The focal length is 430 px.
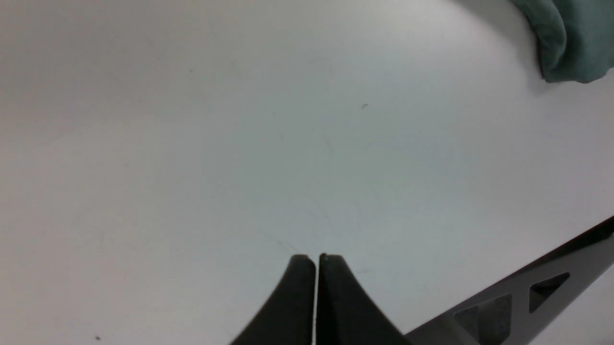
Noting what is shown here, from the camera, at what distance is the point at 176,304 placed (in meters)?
0.199

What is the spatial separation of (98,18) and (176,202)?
0.260 ft

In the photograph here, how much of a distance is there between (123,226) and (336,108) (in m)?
0.117

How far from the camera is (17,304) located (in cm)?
16.6

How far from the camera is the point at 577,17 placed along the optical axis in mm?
310

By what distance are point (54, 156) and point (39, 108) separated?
18 mm

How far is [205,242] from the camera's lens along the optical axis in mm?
201

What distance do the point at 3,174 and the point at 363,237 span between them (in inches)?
6.89

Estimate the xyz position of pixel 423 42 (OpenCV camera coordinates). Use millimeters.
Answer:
(67, -79, 253)

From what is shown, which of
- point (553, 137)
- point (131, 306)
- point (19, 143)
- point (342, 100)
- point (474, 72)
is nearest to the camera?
point (19, 143)

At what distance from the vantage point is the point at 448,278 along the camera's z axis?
29.8 centimetres

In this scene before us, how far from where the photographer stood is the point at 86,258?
0.177m

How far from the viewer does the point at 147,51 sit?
17.4 cm

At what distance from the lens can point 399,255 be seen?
0.884 feet

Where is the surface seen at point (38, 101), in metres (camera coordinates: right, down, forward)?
(-0.099, -0.028, 0.159)

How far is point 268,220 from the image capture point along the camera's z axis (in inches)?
8.55

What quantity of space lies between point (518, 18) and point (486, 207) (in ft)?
0.430

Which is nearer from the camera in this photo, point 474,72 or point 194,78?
point 194,78

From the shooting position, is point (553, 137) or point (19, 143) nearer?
point (19, 143)

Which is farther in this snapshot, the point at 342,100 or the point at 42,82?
the point at 342,100

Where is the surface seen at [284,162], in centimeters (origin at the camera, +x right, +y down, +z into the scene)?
(-1.2, -0.8, 21.6)

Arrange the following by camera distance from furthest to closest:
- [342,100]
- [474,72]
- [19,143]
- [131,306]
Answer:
[474,72] → [342,100] → [131,306] → [19,143]

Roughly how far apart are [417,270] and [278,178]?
0.122 meters
